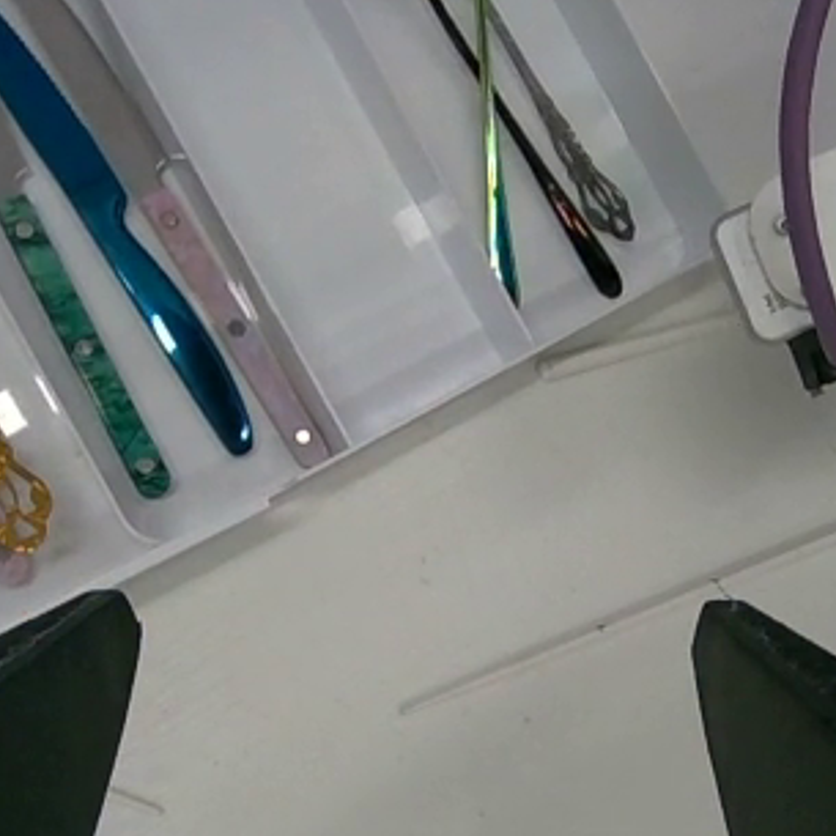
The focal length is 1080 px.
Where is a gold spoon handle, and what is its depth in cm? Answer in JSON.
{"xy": [6, 500], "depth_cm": 35.0}
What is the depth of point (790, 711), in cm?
11.2
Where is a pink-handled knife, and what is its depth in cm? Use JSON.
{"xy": [297, 412], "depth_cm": 39.6}
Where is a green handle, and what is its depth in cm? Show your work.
Location: (17, 217)
Edges: (8, 199), (160, 493)
Span in the image = √((160 - 8)² + (493 - 199)²) = 331 px
Physical span ≈ 11.5 cm
Depth = focal length × physical span / span in the image = 1080 × 11.5 / 331 = 37.5 cm
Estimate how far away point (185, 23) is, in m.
0.40
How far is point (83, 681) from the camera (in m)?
0.13
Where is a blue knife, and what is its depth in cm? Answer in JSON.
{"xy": [1, 53], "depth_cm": 37.8}
